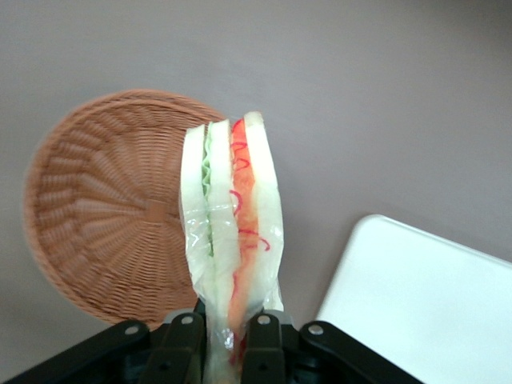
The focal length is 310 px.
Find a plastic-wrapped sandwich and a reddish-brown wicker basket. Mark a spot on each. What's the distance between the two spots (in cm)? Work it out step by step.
Plastic-wrapped sandwich: pixel (230, 194), depth ≈ 14.3 cm
Reddish-brown wicker basket: pixel (104, 226), depth ≈ 40.7 cm
Offset across the image ≈ 19.4 cm
Depth offset = 40.7 - 14.3 = 26.4 cm
Straight-line distance = sqrt(offset across the image^2 + depth offset^2) = sqrt(19.4^2 + 26.4^2) = 32.8 cm
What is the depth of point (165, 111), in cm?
36.1
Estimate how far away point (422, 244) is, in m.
0.448
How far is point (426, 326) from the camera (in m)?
0.469
